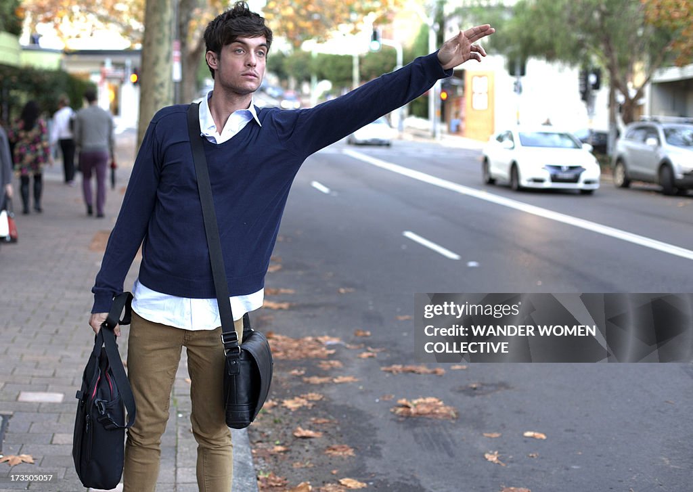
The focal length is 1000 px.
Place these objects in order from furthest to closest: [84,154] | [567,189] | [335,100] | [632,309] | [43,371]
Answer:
[567,189], [84,154], [632,309], [43,371], [335,100]

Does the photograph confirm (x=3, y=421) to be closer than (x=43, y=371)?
Yes

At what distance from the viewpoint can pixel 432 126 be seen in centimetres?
5841

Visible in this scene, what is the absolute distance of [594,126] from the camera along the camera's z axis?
173 feet

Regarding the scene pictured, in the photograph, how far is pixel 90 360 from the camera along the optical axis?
3512 millimetres

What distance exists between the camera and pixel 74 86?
35.2 meters

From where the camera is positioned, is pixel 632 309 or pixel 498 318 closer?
pixel 498 318

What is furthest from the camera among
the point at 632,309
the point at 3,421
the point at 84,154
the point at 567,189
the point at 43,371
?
the point at 567,189

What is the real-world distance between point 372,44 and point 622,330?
27497 millimetres

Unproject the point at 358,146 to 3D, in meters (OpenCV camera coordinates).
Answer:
(0.55, -4.61, 46.59)

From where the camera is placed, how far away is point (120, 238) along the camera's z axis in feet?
11.5

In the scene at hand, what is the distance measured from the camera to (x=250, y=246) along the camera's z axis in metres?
3.46

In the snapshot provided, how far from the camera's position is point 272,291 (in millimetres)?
10227

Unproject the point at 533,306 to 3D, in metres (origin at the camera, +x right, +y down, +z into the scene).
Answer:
(1.51, 0.49, 8.12)

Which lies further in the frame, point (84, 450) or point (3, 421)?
point (3, 421)

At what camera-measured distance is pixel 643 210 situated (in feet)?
59.3

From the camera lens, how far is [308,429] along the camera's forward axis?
5863mm

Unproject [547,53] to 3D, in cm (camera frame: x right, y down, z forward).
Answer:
(673, -647, 3369)

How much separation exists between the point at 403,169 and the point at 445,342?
23380 mm

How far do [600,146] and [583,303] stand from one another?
2793 centimetres

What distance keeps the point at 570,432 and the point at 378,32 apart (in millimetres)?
30484

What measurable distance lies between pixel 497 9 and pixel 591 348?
3552cm

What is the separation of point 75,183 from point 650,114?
32977 millimetres
